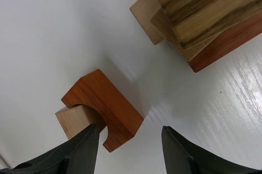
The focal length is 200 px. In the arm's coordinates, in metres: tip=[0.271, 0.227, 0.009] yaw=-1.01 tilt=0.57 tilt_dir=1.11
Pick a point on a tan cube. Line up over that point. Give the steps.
Tan cube: at (70, 122)
Where the gripper would land: (129, 130)
Gap right in the image ≈ -0.051 m
Gap up in the image ≈ 0.001 m
Image right, in the arm's axes = (cos(yaw), sin(yaw)) = (cos(-1.01), sin(-1.01)) = (0.532, -0.847)
Image up, in the arm's axes = (-sin(yaw), cos(yaw)) = (0.847, 0.532)
Move = gap right · image right + gap up · image up = -0.051 · (0.532, -0.847) + 0.001 · (0.847, 0.532) = (-0.026, 0.044) m
New position = tip + move = (0.271, 0.227) + (-0.026, 0.044) = (0.245, 0.271) m
Length of the move = √((-0.026)² + 0.044²) = 0.051 m
Lined up to begin with (within 0.02 m)? 0.051 ≥ 0.02, so no
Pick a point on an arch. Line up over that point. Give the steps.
Arch: at (103, 108)
Where the gripper would land: (129, 130)
Gap right in the image ≈ -0.019 m
Gap up in the image ≈ 0.018 m
Image right, in the arm's axes = (cos(yaw), sin(yaw)) = (cos(-1.01), sin(-1.01)) = (0.532, -0.847)
Image up, in the arm's axes = (-sin(yaw), cos(yaw)) = (0.847, 0.532)
Move = gap right · image right + gap up · image up = -0.019 · (0.532, -0.847) + 0.018 · (0.847, 0.532) = (0.005, 0.026) m
New position = tip + move = (0.271, 0.227) + (0.005, 0.026) = (0.276, 0.253) m
Length of the move = √(0.005² + 0.026²) = 0.026 m
Lined up to begin with (within 0.02 m)? 0.026 ≥ 0.02, so no
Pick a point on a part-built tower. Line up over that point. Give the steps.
Part-built tower: at (203, 16)
Where the gripper would land: (129, 130)
Gap right in the image ≈ 0.044 m
Gap up in the image ≈ 0.077 m
Image right, in the arm's axes = (cos(yaw), sin(yaw)) = (cos(-1.01), sin(-1.01)) = (0.532, -0.847)
Image up, in the arm's axes = (-sin(yaw), cos(yaw)) = (0.847, 0.532)
Move = gap right · image right + gap up · image up = 0.044 · (0.532, -0.847) + 0.077 · (0.847, 0.532) = (0.089, 0.004) m
New position = tip + move = (0.271, 0.227) + (0.089, 0.004) = (0.360, 0.231) m
Length of the move = √(0.089² + 0.004²) = 0.089 m
Lined up to begin with (within 0.02 m)? 0.089 ≥ 0.02, so no
